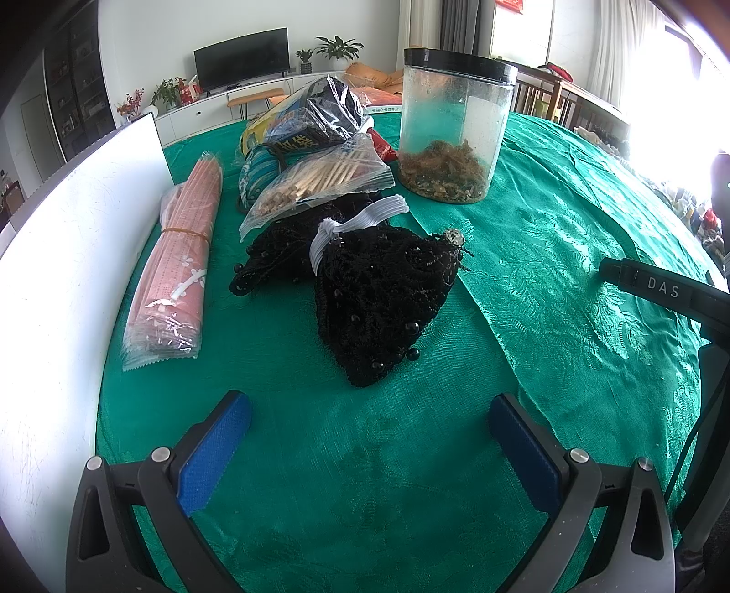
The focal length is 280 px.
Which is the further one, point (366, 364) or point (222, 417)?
point (366, 364)

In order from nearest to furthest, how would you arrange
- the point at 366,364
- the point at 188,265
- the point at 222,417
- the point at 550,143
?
the point at 222,417 → the point at 366,364 → the point at 188,265 → the point at 550,143

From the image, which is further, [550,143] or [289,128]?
[550,143]

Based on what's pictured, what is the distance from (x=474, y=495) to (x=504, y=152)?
361 mm

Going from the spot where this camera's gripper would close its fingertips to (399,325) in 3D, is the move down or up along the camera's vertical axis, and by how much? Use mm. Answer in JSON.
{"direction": "up", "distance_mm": 31}

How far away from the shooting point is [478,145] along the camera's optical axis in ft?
0.548

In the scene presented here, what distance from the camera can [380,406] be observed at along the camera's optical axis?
0.116 meters

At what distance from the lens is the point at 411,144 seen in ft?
0.600

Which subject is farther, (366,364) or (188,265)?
(188,265)

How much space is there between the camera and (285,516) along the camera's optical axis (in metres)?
0.087

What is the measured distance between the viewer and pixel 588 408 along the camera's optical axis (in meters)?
0.110

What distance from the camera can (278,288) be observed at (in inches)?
6.06

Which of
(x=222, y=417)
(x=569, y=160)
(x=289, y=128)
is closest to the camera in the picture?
(x=222, y=417)

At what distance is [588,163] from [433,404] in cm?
53.4

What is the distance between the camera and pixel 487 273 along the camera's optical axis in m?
0.162

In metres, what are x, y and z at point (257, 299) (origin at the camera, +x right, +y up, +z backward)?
(-0.062, 0.009, -0.149)

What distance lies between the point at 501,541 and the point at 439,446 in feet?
0.175

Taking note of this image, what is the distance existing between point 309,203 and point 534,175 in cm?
27.2

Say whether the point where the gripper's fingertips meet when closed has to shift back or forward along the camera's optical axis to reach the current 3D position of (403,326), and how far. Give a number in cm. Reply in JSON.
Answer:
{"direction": "back", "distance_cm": 2.8}

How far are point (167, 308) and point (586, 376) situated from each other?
8.87 inches

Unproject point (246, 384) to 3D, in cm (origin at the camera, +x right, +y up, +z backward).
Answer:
(-5.7, -3.2, -12.0)

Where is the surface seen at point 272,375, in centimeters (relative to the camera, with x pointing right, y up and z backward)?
(-4.4, -2.8, -12.4)

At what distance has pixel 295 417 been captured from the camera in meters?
0.113

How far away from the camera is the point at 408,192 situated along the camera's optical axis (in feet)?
0.698

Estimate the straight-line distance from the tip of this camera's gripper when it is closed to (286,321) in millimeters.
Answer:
54

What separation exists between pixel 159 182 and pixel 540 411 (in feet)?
1.180

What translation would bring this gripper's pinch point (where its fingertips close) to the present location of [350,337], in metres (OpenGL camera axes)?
(-0.007, 0.026, 0.020)
